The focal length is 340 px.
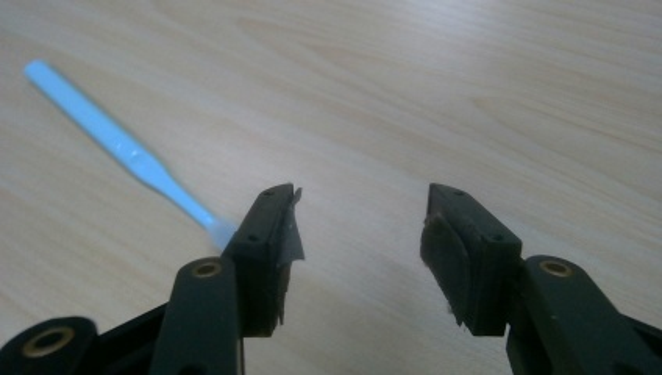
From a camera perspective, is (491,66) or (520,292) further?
(491,66)

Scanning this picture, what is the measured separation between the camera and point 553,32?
0.593 ft

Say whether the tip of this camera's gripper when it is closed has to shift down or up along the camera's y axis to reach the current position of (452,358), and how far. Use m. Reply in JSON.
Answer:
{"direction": "down", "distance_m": 0.059}

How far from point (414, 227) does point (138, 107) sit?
161mm

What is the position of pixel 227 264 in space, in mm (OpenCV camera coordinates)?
(-21, 16, 68)

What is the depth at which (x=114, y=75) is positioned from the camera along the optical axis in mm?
198

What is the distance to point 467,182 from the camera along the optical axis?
6.09 inches

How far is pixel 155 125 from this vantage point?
0.182 meters

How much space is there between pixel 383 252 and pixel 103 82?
0.611 ft

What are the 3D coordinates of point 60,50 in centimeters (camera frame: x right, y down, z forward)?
(-16.8, -8.5, 20.9)

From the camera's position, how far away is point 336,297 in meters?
0.141

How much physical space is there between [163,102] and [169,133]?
0.070 ft

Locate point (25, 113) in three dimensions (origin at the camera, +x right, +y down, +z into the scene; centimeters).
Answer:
(-17.5, -4.2, 19.3)

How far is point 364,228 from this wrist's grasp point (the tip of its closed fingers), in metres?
0.040

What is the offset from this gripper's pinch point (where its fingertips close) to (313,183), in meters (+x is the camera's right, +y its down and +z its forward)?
(-0.017, -0.008, 0.049)

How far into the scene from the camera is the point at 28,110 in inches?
7.64

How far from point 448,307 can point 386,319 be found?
0.083 feet

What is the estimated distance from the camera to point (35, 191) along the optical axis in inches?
6.85

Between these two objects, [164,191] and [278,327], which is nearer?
[278,327]

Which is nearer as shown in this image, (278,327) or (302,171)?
(278,327)

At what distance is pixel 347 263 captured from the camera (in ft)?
0.478

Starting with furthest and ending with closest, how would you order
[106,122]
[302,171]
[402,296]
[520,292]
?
[106,122], [302,171], [402,296], [520,292]

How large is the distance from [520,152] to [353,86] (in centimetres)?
8.7

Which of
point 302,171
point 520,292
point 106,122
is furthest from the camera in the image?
point 106,122

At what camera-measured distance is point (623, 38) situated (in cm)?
17.5

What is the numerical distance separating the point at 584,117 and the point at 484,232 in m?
0.130

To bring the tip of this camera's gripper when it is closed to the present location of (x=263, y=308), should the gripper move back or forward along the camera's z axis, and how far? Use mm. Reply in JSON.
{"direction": "back", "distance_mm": 40}
